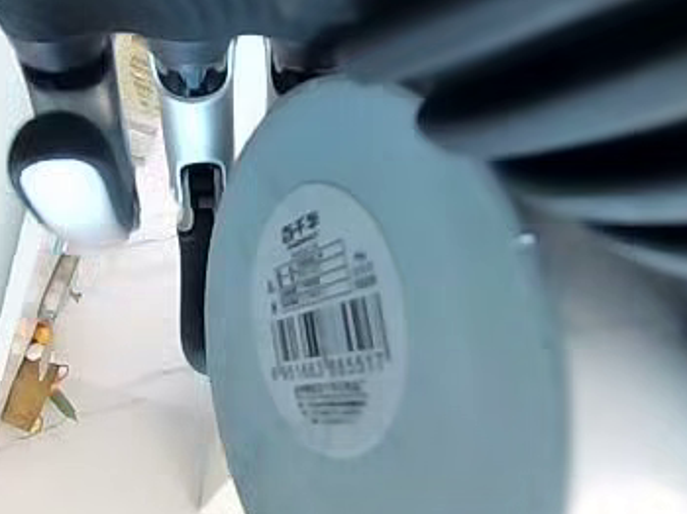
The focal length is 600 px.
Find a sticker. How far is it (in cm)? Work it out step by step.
Position in the image: (328, 308)
Edge pixels: (317, 183), (341, 456)
Size in the image = √((341 - 317)² + (456 - 183)²) = 274 px
Actual size ≈ 4.0 cm
Distance from the camera = focal length × actual size / size in the image = 600 × 4.0 / 274 = 8.8 cm
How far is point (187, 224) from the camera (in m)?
0.147
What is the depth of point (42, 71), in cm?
10.5
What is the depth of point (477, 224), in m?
0.062
